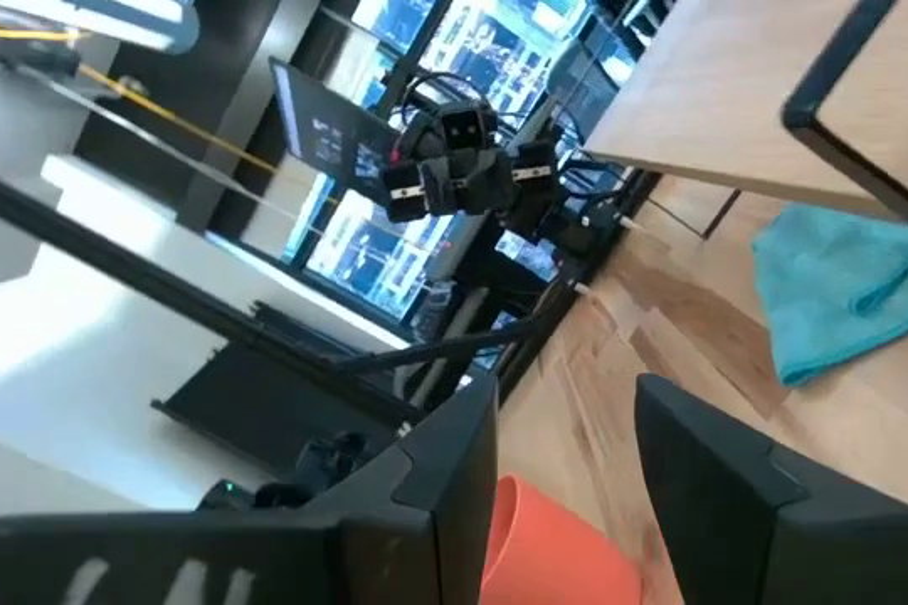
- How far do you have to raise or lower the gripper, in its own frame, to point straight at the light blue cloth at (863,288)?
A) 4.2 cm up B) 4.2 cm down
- B
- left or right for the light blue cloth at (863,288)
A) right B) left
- A
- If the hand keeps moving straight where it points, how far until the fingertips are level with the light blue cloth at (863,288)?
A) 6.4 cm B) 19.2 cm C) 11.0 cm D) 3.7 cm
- B
